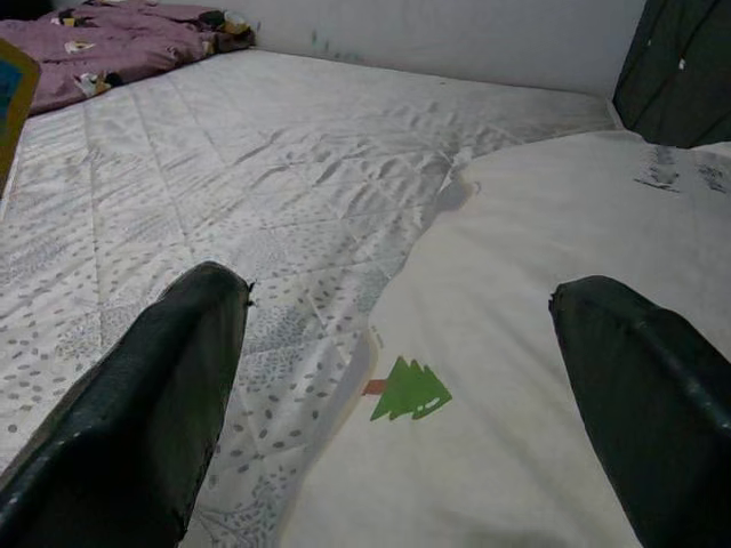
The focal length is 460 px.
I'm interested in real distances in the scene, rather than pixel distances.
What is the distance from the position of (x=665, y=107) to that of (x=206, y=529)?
0.895m

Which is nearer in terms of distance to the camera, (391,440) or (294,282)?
(391,440)

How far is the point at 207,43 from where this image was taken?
1.319 m

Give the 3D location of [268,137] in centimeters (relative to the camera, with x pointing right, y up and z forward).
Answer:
(-17.2, 24.5, 85.5)

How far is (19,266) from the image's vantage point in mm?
504

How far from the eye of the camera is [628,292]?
3.37 inches

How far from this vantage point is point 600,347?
84mm

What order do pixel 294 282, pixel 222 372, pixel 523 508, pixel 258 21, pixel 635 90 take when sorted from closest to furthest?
pixel 222 372 < pixel 523 508 < pixel 294 282 < pixel 635 90 < pixel 258 21

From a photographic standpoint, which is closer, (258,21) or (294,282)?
(294,282)

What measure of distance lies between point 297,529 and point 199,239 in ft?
1.381

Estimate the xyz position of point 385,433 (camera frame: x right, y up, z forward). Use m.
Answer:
(0.011, -0.078, 0.224)

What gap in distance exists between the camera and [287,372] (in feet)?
1.345

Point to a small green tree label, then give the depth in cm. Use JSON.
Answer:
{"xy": [408, 389], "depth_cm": 23.8}

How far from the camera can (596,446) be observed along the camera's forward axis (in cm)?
8.7

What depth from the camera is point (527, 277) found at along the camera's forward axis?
0.880ft

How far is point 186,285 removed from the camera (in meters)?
0.084

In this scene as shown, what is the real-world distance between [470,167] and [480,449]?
1.173 ft

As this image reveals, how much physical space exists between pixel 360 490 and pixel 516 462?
6.9 cm
